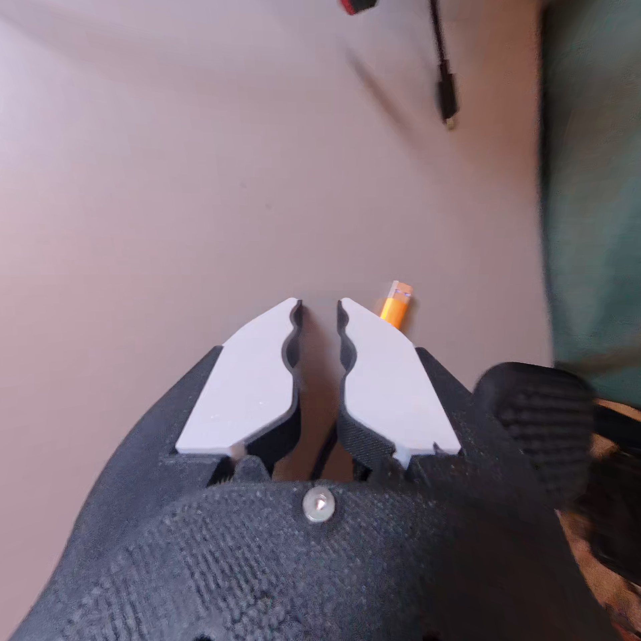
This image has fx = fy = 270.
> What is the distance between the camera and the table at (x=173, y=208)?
11.9 cm, roughly.
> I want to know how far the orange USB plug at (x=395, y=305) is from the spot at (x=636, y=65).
Straight line: 24.3 cm.
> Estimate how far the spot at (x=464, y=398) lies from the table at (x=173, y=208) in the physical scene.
Roughly 13.5 cm in a straight line.
